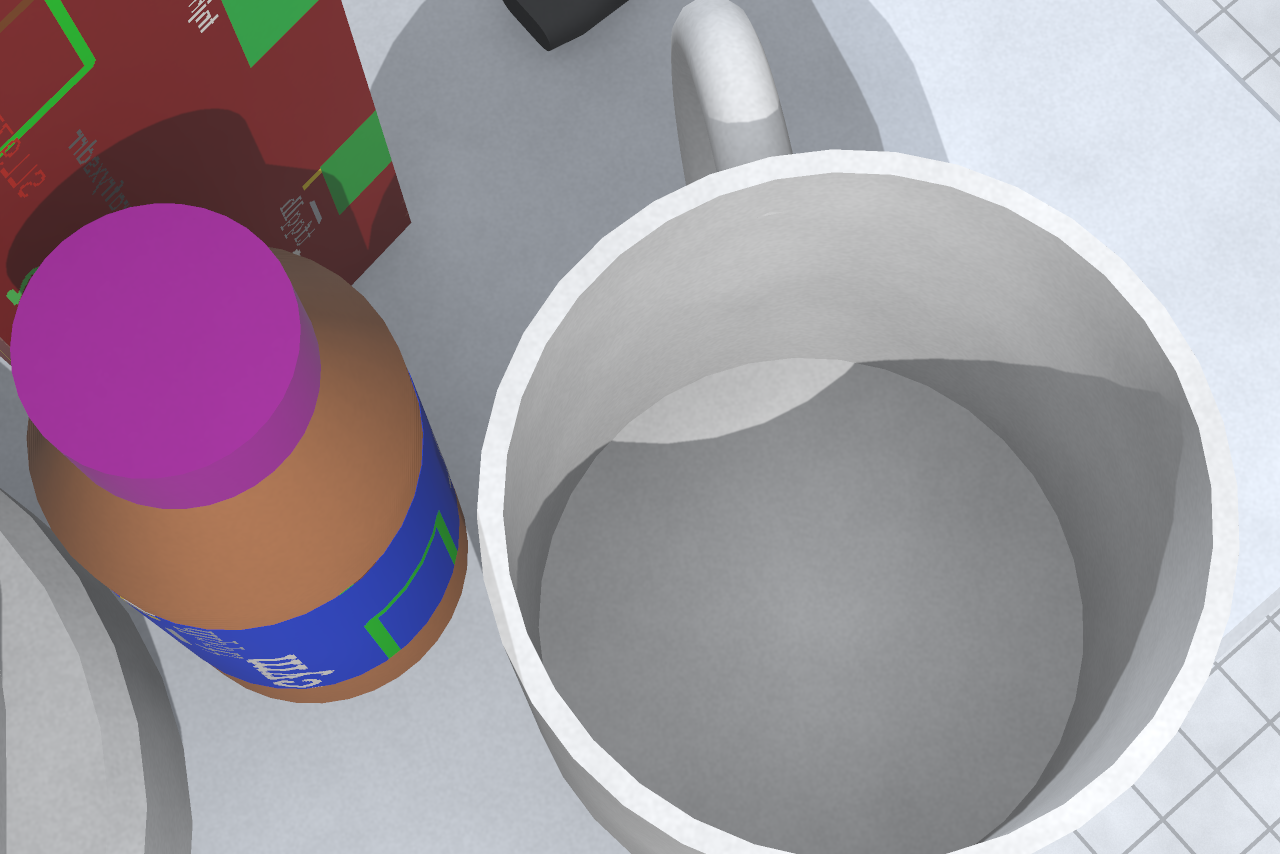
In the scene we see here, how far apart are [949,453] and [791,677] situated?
0.04m

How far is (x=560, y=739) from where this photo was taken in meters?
0.22

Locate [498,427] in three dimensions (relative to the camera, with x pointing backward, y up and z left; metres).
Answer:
(-0.232, 0.000, 0.016)

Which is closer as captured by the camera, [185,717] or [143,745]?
[143,745]

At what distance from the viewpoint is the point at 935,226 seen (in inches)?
9.91

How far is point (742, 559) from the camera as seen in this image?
0.30 metres

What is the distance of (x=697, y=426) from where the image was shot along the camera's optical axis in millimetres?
306

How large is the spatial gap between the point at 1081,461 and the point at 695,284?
2.41 inches

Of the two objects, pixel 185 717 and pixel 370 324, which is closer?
pixel 370 324

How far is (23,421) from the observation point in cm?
31.2

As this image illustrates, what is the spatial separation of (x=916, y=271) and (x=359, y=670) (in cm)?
9.6

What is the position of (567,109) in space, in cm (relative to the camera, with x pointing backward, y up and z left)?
(-32.6, 5.2, 1.2)

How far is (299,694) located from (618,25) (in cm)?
12.1

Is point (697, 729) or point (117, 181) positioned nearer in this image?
point (117, 181)

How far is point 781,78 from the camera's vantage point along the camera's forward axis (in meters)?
0.33

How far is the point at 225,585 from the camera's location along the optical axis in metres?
0.23

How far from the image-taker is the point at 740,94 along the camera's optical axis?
0.25 m
